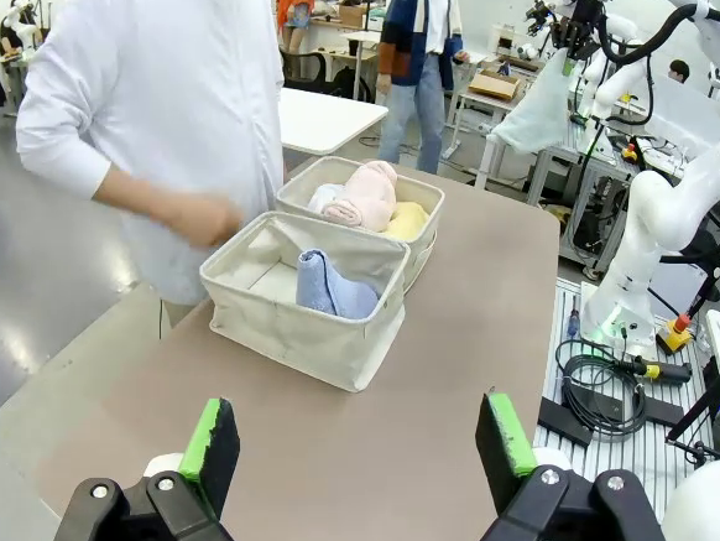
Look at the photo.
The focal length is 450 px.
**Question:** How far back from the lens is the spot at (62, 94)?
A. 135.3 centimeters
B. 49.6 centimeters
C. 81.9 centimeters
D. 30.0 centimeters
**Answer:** B

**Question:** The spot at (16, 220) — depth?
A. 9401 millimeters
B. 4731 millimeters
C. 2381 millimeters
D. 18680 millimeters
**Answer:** C

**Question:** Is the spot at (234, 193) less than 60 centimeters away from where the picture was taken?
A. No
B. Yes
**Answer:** A

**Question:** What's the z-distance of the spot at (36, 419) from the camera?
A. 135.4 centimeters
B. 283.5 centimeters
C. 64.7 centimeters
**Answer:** A

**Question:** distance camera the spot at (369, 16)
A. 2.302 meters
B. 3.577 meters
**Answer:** B

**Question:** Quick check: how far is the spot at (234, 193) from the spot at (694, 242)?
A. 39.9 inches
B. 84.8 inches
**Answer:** B

